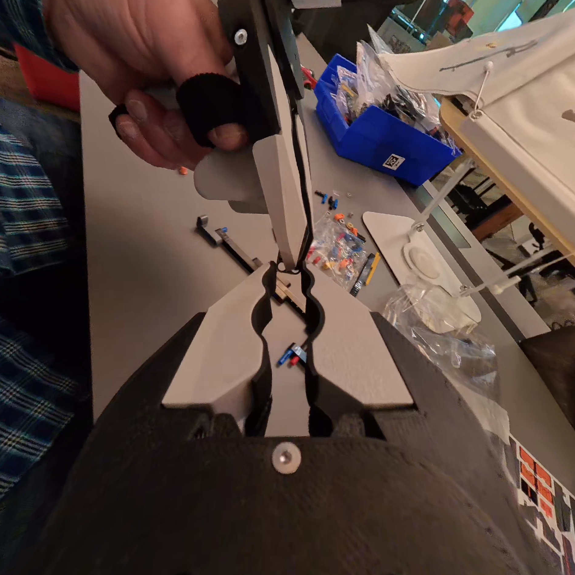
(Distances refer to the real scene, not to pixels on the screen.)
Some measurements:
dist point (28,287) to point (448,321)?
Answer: 0.475 metres.
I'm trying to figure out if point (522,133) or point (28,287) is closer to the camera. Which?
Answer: Point (28,287).
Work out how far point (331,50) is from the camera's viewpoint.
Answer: 1.048 metres.
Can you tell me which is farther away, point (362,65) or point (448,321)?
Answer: Point (362,65).
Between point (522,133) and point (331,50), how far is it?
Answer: 1.143 metres.
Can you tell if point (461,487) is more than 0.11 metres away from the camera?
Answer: No.
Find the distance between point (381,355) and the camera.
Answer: 0.077 metres.
